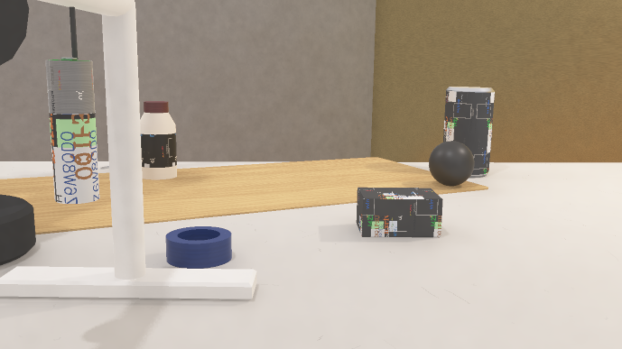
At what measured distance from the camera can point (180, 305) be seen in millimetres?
384

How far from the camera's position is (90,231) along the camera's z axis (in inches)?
21.55

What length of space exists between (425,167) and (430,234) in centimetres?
38.9

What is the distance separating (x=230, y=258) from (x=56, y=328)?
0.484 ft

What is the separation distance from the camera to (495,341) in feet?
1.098

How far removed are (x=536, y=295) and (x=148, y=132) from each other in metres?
0.521

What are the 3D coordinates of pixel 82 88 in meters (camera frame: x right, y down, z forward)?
(-0.110, -0.041, 0.303)

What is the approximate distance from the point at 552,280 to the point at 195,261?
0.851 ft

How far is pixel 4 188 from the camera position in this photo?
714 mm

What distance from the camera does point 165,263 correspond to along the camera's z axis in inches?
18.19

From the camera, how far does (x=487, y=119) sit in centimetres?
82.0

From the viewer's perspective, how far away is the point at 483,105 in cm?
81.3

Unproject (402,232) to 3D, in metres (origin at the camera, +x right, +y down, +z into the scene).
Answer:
(0.081, 0.051, 0.537)

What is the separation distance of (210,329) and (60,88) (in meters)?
0.151

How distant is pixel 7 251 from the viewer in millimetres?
450

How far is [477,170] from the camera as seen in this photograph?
0.828m

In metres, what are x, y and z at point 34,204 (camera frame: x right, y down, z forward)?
(-0.279, 0.030, 0.638)
